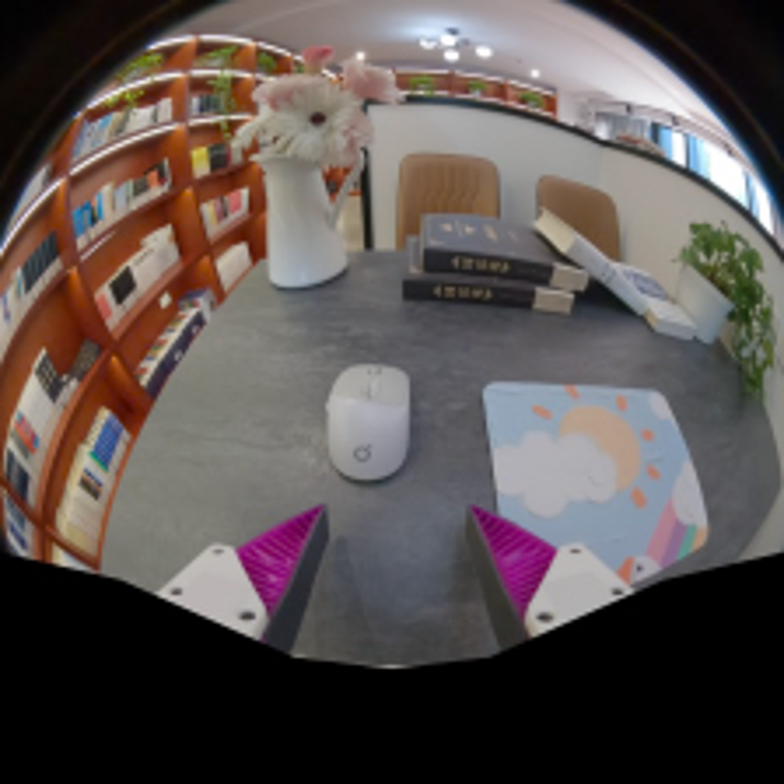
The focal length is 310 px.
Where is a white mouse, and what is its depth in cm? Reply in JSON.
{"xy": [369, 407], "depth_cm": 21.7}
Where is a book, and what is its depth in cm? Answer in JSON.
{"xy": [484, 246], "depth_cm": 35.5}
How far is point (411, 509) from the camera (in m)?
0.205
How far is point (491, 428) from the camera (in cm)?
24.6
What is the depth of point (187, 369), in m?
0.311
